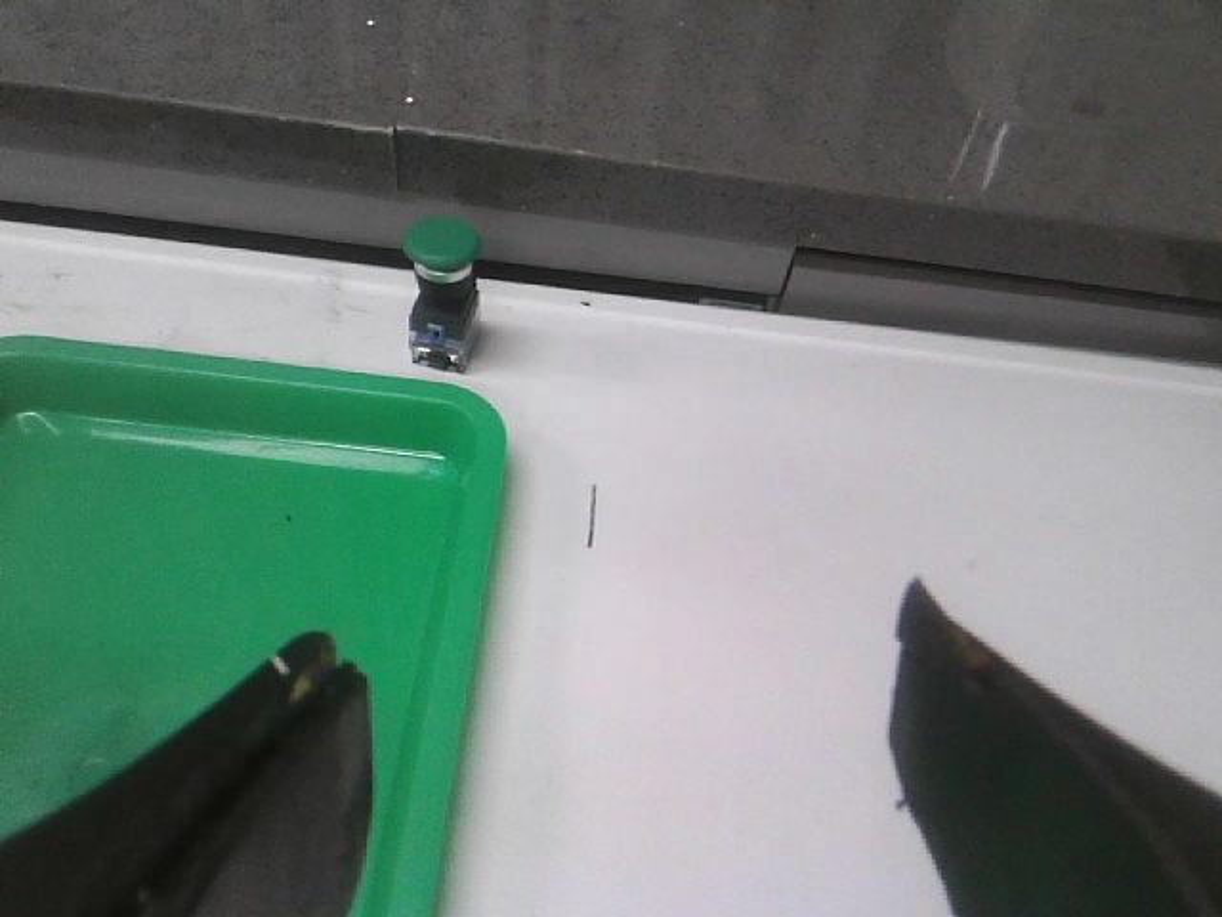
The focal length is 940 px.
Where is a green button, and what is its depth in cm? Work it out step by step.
Position in the image: (443, 243)
Opposite edges: (403, 243), (480, 243)
Size in pixels = 480 - 403 = 77 px
True size: about 3.7 cm
Distance = focal length * true size / size in pixels = 940 * 3.7 / 77 = 45.2 cm
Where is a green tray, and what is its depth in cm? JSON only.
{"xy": [205, 507], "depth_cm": 43.3}
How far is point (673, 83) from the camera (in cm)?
56.4
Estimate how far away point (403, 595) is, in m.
0.42
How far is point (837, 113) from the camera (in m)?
0.56
